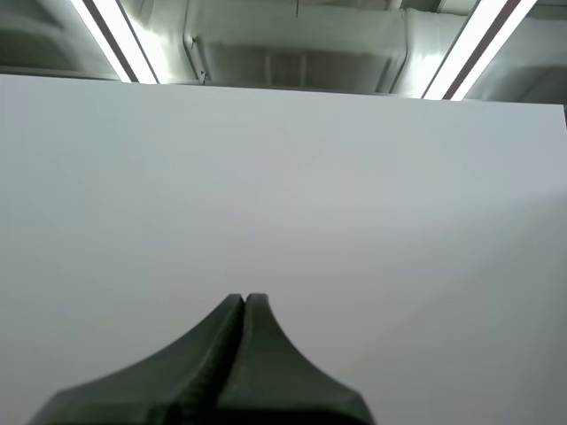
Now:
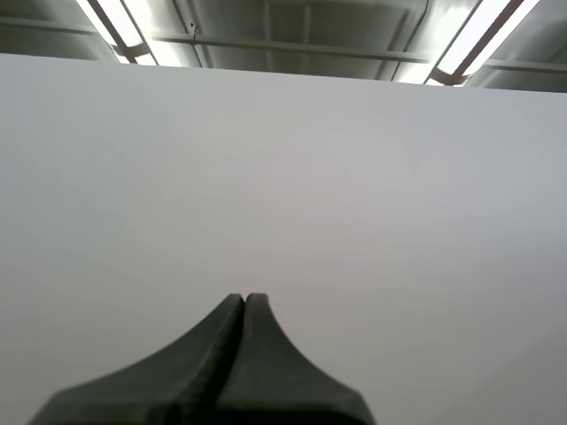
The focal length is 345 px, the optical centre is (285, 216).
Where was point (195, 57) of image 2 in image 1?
hidden
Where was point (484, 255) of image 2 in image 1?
[428, 207]
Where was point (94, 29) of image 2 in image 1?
[116, 77]
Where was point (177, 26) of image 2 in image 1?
[189, 73]
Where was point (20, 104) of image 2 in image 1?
[105, 111]
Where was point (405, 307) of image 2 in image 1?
[374, 243]
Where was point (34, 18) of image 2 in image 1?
[64, 69]
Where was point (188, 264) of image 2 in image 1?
[220, 215]
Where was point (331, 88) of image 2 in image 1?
[319, 98]
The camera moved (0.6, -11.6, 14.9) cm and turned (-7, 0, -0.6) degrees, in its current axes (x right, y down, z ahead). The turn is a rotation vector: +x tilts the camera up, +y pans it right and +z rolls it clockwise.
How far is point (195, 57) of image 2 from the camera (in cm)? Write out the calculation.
In image 1: hidden, so can't triangulate
Depth ≈ 242.4 cm
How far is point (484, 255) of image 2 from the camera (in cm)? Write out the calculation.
In image 1: (428, 207)
Lens distortion: small
Without the rotation = (428, 207) rotated by (7, 0, 0.6) degrees = (430, 166)
Parallax in y = 166 − 255 = -89 px
Pixels from centre = 166 − 216 = -50 px
Depth = (focal length × move down − pixels from centre × move ahead) / parallax = (345 × (-11.6) − (-50) × 14.9) / (-89) = (-4002 − (-745)) / (-89) = -3257 / (-89) = 36.6 cm
